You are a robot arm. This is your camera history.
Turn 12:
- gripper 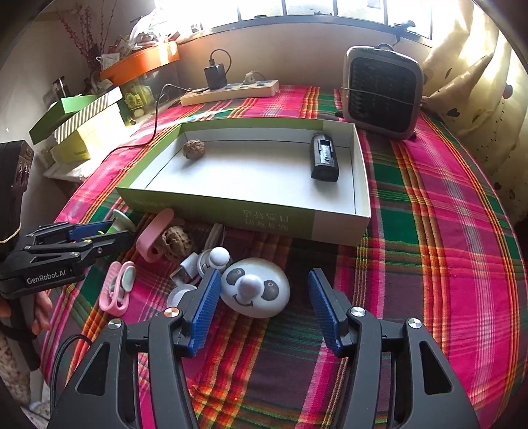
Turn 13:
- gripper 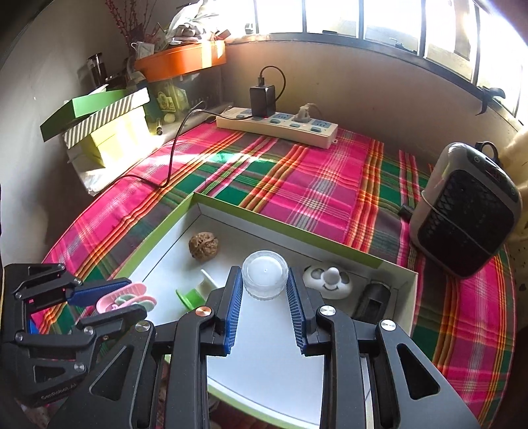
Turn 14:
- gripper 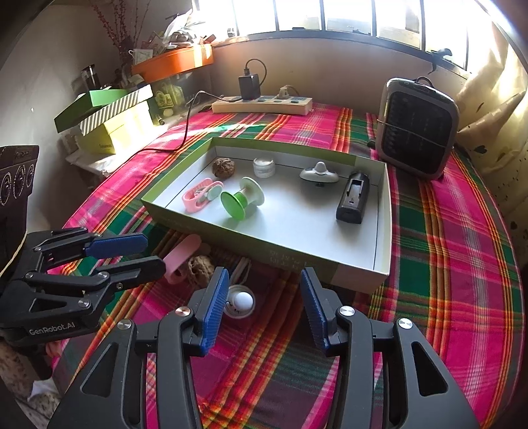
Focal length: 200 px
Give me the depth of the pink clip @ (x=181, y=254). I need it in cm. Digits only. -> 15.9
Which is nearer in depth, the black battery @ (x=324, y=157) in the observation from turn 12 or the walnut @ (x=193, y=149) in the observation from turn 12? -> black battery
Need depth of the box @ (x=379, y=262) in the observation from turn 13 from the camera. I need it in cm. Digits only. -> 14.7
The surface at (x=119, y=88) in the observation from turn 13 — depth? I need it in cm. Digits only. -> 49.0
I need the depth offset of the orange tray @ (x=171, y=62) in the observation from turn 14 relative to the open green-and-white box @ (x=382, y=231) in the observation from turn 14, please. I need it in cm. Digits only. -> 23.4
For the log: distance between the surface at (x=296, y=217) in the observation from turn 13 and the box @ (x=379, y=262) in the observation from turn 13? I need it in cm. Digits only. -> 10.6
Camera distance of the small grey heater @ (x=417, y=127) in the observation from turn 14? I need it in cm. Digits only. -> 18.4
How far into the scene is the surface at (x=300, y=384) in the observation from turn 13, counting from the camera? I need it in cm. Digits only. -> 11.7
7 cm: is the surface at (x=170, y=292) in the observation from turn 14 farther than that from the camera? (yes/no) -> Yes.
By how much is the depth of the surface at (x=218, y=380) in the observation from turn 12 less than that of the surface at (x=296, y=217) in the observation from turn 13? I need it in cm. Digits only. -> 13.1
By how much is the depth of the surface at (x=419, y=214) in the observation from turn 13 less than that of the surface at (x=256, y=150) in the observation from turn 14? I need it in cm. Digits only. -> 9.3
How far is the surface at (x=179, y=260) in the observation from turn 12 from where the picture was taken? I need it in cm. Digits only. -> 14.1
